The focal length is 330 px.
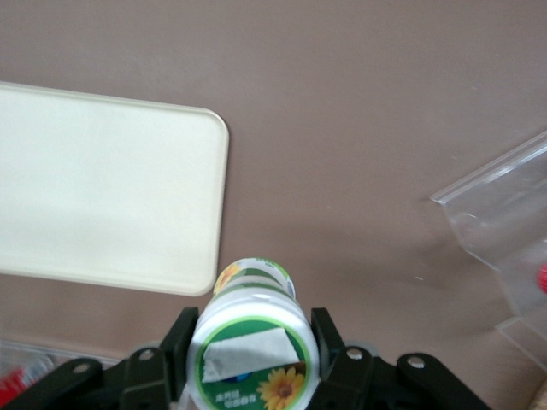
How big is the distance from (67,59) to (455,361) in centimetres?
72.7

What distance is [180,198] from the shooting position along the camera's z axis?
47.2cm

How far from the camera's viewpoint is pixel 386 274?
1.621ft

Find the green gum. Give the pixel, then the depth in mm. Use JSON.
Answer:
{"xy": [253, 342], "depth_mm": 125}

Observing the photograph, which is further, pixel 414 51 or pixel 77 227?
pixel 77 227

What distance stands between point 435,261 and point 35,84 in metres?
0.622

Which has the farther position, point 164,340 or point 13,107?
point 13,107

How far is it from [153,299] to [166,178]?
7.46 inches

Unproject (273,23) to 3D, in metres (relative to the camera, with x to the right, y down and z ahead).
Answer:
(-0.006, -0.240, 0.431)

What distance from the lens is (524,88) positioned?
0.444 metres

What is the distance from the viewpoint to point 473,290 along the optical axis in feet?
1.634

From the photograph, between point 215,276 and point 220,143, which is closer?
point 220,143

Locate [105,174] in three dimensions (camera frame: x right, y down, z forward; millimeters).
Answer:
(-245, -44, 466)

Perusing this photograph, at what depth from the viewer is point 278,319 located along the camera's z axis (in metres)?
0.126

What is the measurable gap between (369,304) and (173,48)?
18.21 inches

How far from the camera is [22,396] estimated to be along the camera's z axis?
8.7cm

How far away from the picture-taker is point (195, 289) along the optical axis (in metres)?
0.495

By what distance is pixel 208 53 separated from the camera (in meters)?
0.438
